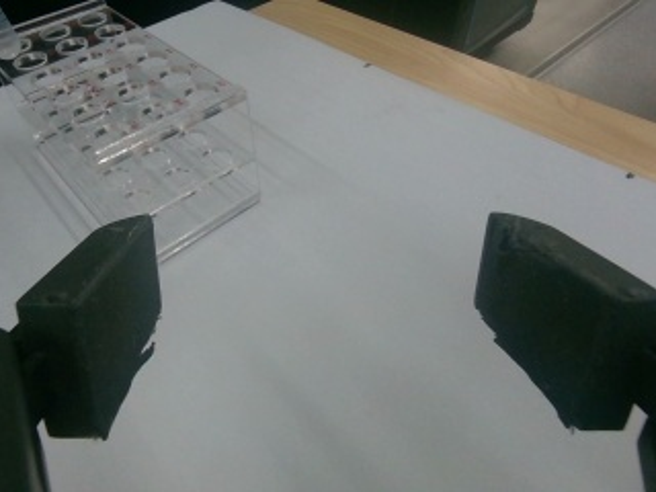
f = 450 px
Q: how far away is the surface at x=556, y=464 from the camera in this shot
A: 0.173 meters
Q: is the camera less than 0.13 meters away from the surface at x=52, y=60
Reply YES or NO.
A: NO
Q: I want the one farther from the camera, the surface at x=83, y=396 or the surface at x=259, y=370.
A: the surface at x=259, y=370
Q: Say how far the surface at x=556, y=464 is from the surface at x=83, y=396.
A: 0.173 meters
Q: the depth at the surface at x=144, y=265?
A: 0.088 meters
Q: Find the real distance, not the image one, between the surface at x=259, y=370 and the surface at x=44, y=208.
A: 0.171 meters
Q: Quick one: depth of the surface at x=15, y=134?
A: 0.300 meters
Q: Give the depth of the surface at x=44, y=208 relative to the camera.
A: 0.253 meters
